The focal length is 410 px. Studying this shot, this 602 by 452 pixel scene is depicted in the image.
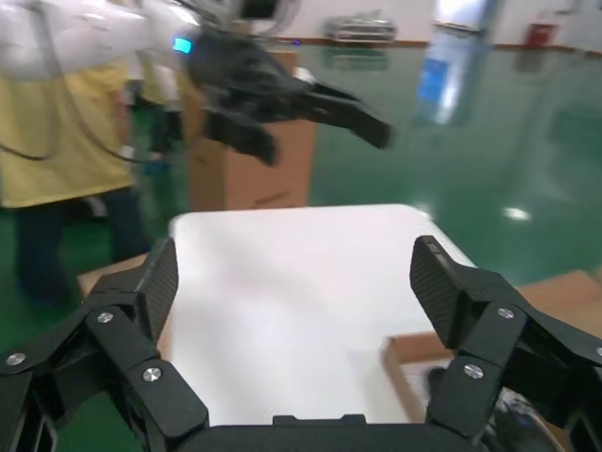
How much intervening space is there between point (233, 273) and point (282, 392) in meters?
0.258

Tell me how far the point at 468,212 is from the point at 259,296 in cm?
204.0

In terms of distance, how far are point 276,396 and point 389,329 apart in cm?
21.0

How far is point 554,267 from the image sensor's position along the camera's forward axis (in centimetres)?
203.3

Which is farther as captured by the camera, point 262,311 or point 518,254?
point 518,254

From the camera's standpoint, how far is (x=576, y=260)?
209.3 centimetres

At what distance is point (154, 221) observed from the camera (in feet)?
7.003

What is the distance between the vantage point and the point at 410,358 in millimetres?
562

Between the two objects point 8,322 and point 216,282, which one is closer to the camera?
point 216,282

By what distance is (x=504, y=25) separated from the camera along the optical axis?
5283 mm

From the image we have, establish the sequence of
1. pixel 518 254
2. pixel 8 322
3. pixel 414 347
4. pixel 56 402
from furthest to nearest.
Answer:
pixel 518 254 > pixel 8 322 > pixel 414 347 > pixel 56 402

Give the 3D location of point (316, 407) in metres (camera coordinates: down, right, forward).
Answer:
(0.229, 0.019, 0.516)

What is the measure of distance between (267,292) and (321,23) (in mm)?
4841

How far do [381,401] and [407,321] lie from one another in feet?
0.518

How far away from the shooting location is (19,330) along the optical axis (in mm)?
1476

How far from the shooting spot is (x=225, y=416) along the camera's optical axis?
49.8 cm

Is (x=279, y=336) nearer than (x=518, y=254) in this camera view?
Yes

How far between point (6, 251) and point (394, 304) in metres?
1.976

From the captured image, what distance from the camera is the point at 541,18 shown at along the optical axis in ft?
17.222

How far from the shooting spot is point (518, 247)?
2.168 m

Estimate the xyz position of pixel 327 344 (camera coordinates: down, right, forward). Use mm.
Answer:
(174, 38, 605)

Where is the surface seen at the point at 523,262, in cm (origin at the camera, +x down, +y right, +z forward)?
(17.7, 107.7, 206.1)

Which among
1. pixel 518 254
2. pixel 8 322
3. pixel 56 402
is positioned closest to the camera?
pixel 56 402
